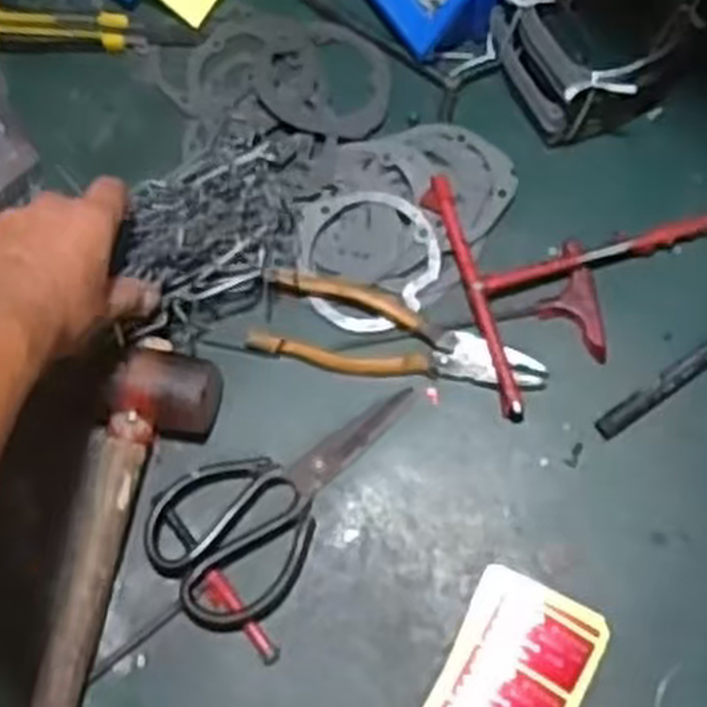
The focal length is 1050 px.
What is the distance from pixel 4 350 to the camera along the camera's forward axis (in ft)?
1.62

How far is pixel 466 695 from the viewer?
0.66m

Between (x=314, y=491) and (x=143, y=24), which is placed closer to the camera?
(x=314, y=491)

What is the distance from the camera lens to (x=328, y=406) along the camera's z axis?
727 mm

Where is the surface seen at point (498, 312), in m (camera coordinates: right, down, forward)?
(0.100, -0.029, 0.725)

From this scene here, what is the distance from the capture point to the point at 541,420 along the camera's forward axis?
0.71 meters

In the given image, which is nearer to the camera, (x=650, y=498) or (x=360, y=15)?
(x=650, y=498)

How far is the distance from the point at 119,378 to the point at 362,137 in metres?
0.25

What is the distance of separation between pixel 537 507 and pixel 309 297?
0.21 metres

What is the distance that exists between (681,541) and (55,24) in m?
0.60

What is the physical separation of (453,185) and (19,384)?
0.37 metres

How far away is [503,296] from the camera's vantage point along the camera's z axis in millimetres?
727

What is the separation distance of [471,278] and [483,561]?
187 mm

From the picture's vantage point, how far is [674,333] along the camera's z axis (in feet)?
2.37

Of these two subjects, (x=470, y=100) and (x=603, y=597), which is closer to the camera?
(x=603, y=597)

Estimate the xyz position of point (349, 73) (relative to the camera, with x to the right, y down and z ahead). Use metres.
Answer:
(-0.003, -0.214, 0.794)

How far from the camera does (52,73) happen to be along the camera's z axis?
2.671ft

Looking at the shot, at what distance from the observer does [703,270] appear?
73.8 cm

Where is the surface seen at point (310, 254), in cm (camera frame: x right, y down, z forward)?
(-3.0, -7.1, 74.7)

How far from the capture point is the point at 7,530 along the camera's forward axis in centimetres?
129.0

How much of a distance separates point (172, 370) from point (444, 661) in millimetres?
250
